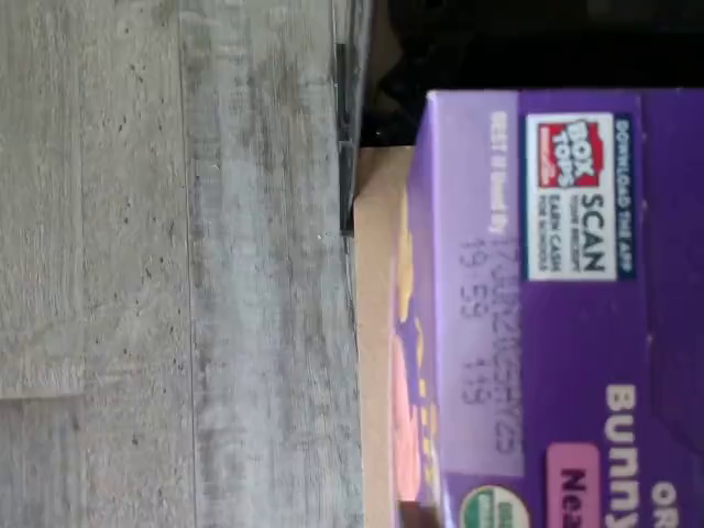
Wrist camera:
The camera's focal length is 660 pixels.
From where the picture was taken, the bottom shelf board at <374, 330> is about 11.7 in away.
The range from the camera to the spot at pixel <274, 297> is 14.5 in.
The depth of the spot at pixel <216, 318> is 14.4 in.
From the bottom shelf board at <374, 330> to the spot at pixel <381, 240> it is 1.6 in.
